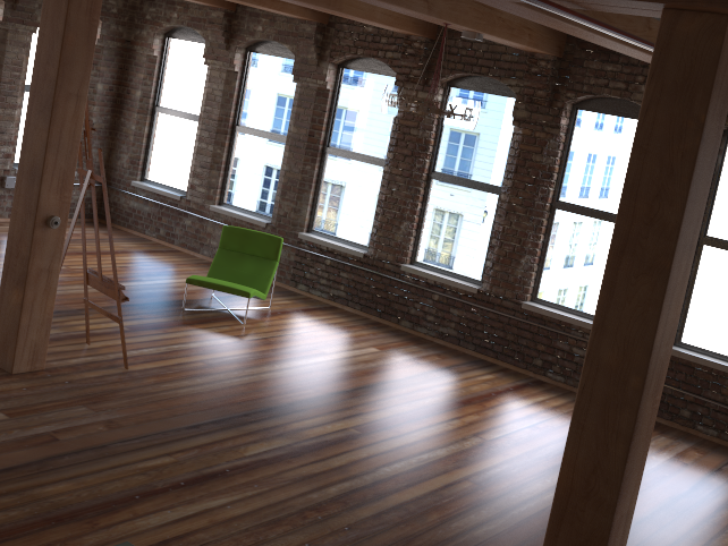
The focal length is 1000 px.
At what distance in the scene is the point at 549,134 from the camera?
9.92m

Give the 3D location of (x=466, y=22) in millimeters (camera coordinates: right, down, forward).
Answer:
(844, -2062, 8171)

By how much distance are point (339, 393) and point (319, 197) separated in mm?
3922

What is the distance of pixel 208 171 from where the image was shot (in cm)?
1256

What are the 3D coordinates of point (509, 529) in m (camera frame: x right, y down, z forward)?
(0.89, 1.57, 6.36)

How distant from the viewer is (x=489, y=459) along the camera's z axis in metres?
7.53

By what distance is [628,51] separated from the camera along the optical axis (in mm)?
7595

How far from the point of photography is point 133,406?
7.11m

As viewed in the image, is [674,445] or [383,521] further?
[674,445]

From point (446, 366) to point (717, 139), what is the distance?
557cm

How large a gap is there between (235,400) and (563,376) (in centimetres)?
369

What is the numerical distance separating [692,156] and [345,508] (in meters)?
3.03

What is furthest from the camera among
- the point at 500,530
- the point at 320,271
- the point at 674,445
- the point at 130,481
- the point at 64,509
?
the point at 320,271

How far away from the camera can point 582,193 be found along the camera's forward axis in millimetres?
9953

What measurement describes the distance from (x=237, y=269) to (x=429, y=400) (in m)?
2.86

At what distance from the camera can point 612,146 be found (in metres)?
9.75

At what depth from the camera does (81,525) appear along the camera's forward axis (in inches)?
208

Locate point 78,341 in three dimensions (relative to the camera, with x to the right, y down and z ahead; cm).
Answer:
(-237, 57, 830)

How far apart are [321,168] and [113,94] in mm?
3540

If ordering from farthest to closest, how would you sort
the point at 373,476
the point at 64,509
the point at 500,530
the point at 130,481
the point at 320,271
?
the point at 320,271, the point at 373,476, the point at 500,530, the point at 130,481, the point at 64,509

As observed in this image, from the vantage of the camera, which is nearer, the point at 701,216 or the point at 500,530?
the point at 701,216

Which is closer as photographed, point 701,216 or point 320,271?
point 701,216

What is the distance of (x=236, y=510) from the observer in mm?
5827
